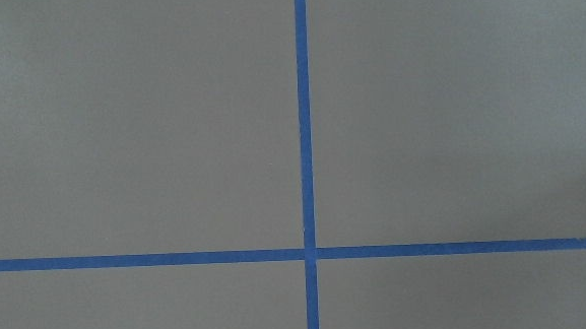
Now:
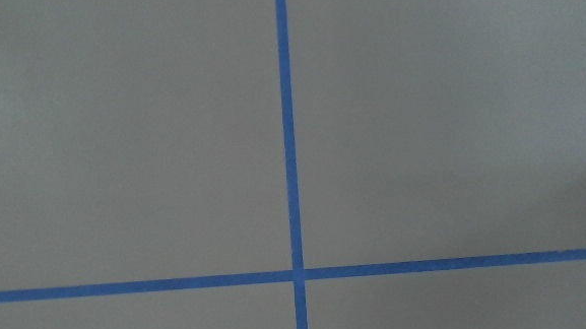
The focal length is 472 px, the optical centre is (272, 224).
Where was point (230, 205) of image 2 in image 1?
[241, 179]
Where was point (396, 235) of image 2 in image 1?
[412, 215]
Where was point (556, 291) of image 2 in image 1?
[572, 279]
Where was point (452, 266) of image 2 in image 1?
[468, 250]
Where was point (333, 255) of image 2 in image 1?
[347, 234]
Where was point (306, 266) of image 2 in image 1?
[318, 245]
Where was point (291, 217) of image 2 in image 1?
[305, 194]
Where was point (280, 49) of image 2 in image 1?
[299, 17]
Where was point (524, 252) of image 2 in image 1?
[542, 237]
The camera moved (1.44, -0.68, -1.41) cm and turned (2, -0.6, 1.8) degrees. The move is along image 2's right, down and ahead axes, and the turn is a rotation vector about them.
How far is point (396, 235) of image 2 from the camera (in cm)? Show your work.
In image 1: (412, 215)
Lens distortion: small
With the camera's turn undone = (412, 215) rotated by (-2, 0.6, -1.8) degrees = (417, 227)
Shift in x = 417 - 396 = 21 px
Pixels from centre = 417 - 272 = 145 px
Depth = (focal length · move right - pixels from centre · move ahead) / shift = (472 · 1.44 - 145 · (-1.41)) / 21 = (679.68 - (-204.45)) / 21 = 884.13 / 21 = 42.1 cm
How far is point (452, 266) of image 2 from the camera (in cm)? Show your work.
In image 1: (468, 250)
Lens distortion: small
With the camera's turn undone = (468, 250) rotated by (-2, 0.6, -1.8) degrees = (475, 260)
Shift in x = 475 - 452 = 23 px
Pixels from centre = 475 - 272 = 203 px
Depth = (focal length · move right - pixels from centre · move ahead) / shift = (472 · 1.44 - 203 · (-1.41)) / 23 = (679.68 - (-286.23)) / 23 = 965.91 / 23 = 42.0 cm
